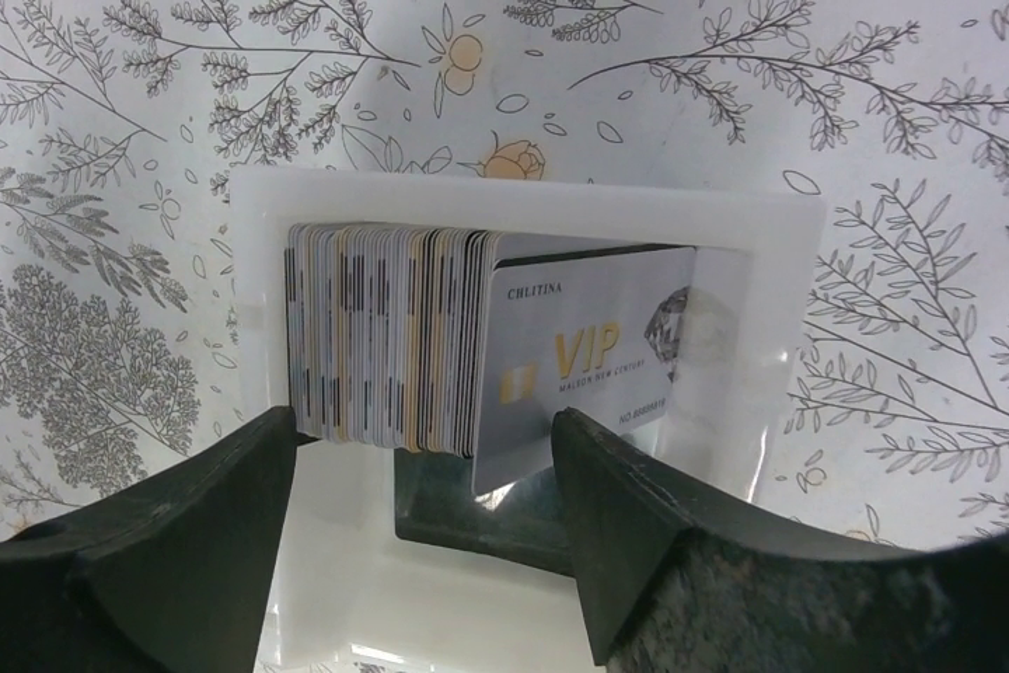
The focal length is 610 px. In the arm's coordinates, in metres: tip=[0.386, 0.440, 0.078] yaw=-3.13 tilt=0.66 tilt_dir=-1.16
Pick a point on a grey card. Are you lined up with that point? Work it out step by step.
Grey card: pixel (579, 325)
Going straight down, the gripper lands at: (422, 417)
Offset right in the picture ≈ 0.035 m
Offset up in the picture ≈ 0.023 m
Picture right, in the arm's axes = (cos(yaw), sin(yaw)) = (cos(-3.13), sin(-3.13)) = (-1.000, -0.012)
Picture up, in the arm's axes = (-sin(yaw), cos(yaw)) = (0.012, -1.000)
Move = offset right × picture right + offset up × picture up = 0.035 × (-1.000, -0.012) + 0.023 × (0.012, -1.000) = (-0.035, -0.023) m
Target = tip + move = (0.386, 0.440) + (-0.035, -0.023) = (0.351, 0.417) m
Length of the move = √((-0.035)² + (-0.023)²) = 0.042 m
Lined up (within 0.02 m)? 0.042 ≥ 0.02, so no
